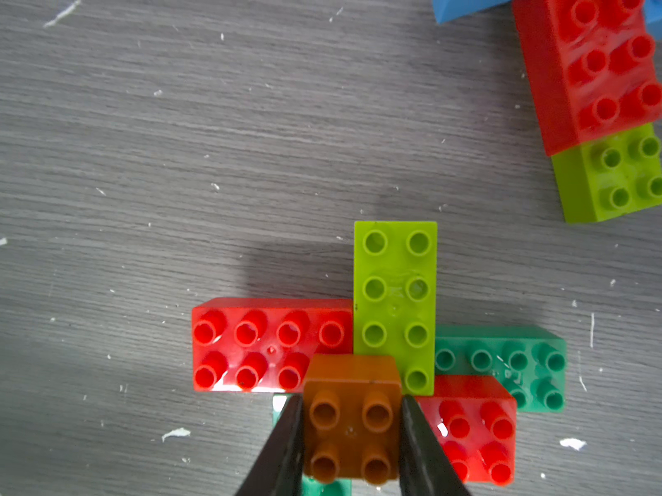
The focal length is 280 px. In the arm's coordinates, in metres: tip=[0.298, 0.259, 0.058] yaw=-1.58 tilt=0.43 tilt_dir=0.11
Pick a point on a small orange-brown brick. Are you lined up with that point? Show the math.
Small orange-brown brick: pixel (351, 385)
Where the gripper would land: (356, 408)
Offset right in the image ≈ -0.001 m
Offset up in the image ≈ 0.013 m
Image right, in the arm's axes = (cos(yaw), sin(yaw)) = (cos(-1.58), sin(-1.58)) = (-0.009, -1.000)
Image up, in the arm's axes = (-sin(yaw), cos(yaw)) = (1.000, -0.009)
Move = offset right × image right + offset up × image up = -0.001 × (-0.009, -1.000) + 0.013 × (1.000, -0.009) = (0.013, 0.001) m
Goal = tip + move = (0.298, 0.259) + (0.013, 0.001) = (0.311, 0.260) m
Distance to move = √(0.013² + 0.001²) = 0.013 m
Lined up (within 0.02 m)? 0.013 < 0.02, so yes
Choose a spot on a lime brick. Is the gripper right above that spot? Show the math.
Lime brick: pixel (395, 246)
Where the gripper would land: (356, 408)
Offset right in the image ≈ 0.014 m
Offset up in the image ≈ 0.052 m
Image right, in the arm's axes = (cos(yaw), sin(yaw)) = (cos(-1.58), sin(-1.58)) = (-0.009, -1.000)
Image up, in the arm's axes = (-sin(yaw), cos(yaw)) = (1.000, -0.009)
Move = offset right × image right + offset up × image up = 0.014 × (-0.009, -1.000) + 0.052 × (1.000, -0.009) = (0.052, -0.014) m
Goal = tip + move = (0.298, 0.259) + (0.052, -0.014) = (0.350, 0.245) m
Distance to move = √(0.052² + (-0.014)²) = 0.054 m
Lined up (within 0.02 m)? 0.054 ≥ 0.02, so no
